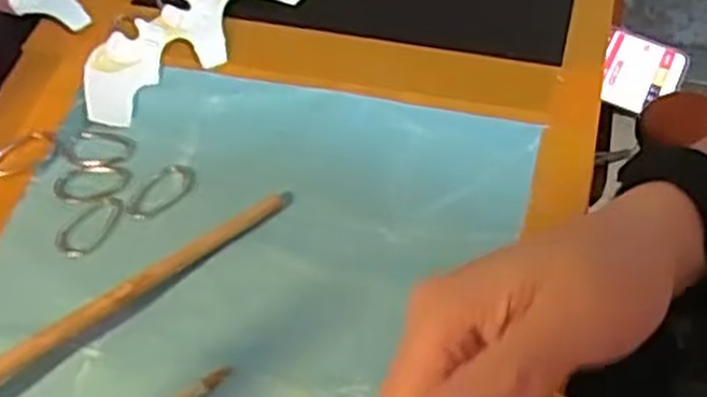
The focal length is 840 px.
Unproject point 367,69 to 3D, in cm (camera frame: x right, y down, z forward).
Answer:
(0.9, -7.2, 47.3)

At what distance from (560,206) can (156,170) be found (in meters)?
0.206

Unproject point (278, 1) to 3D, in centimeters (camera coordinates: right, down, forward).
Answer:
(-4.3, -11.7, 50.9)

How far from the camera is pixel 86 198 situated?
44.7 cm

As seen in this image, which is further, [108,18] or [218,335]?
[108,18]

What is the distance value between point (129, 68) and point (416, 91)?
157 mm

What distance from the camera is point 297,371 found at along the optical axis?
383 mm

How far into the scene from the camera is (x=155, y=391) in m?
0.385

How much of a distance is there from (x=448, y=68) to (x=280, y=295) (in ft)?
0.520

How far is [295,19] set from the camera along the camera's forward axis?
19.98 inches

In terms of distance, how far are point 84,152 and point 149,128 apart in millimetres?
33

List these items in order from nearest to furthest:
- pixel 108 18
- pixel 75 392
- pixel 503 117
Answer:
1. pixel 75 392
2. pixel 503 117
3. pixel 108 18

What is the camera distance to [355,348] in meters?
0.386

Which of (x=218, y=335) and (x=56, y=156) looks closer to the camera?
(x=218, y=335)

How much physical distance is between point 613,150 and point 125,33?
0.383 m

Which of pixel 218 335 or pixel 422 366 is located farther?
pixel 218 335

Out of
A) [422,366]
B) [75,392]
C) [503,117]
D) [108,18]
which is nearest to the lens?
[422,366]

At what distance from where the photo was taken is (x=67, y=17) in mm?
511

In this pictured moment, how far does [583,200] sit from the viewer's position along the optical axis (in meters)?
0.414

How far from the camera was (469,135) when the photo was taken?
446 millimetres

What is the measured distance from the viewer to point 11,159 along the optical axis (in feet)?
1.531

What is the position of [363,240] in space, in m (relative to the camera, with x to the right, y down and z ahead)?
(0.006, 0.020, 0.417)

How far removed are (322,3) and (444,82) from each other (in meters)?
0.101
